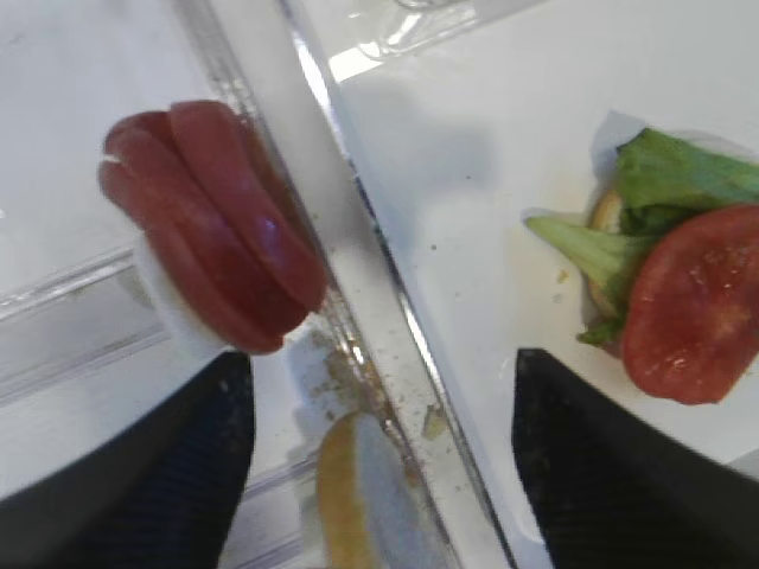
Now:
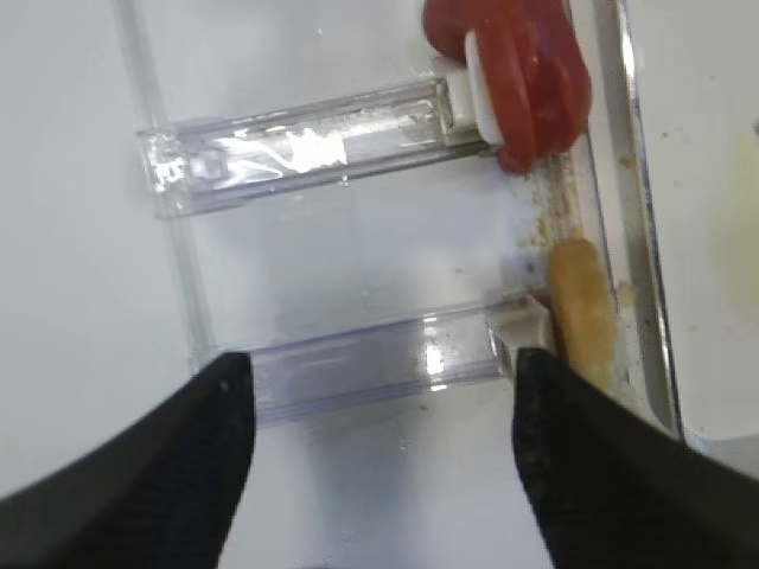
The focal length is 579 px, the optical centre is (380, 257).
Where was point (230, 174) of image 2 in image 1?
out of view
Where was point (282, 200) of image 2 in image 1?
[12, 413]
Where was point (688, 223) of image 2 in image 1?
[484, 332]
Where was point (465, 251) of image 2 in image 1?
hidden
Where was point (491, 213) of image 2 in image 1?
[272, 369]
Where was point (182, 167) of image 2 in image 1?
out of view
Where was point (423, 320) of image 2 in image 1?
hidden
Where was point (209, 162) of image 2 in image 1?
out of view
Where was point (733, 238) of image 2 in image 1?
[533, 338]
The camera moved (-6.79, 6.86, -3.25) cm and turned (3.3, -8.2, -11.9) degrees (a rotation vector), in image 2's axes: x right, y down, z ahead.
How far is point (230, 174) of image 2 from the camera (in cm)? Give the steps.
In image 1: out of view, so can't triangulate
Estimated depth ≈ 25.7 cm
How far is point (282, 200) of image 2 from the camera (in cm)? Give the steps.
In image 1: (12, 413)
Lens distortion: small
With the camera's turn undone = (12, 413) rotated by (-3.3, 8.2, 11.9) degrees = (90, 369)
Shift in x = 90 - 282 = -192 px
Pixels from centre = 90 - 380 = -290 px
Depth = (focal length · move right - pixels from centre · move ahead) / shift = (579 · (-6.79) - (-290) · (-3.25)) / (-192) = (-3931.41 - 942.5) / (-192) = -4873.91 / (-192) = 25.4 cm
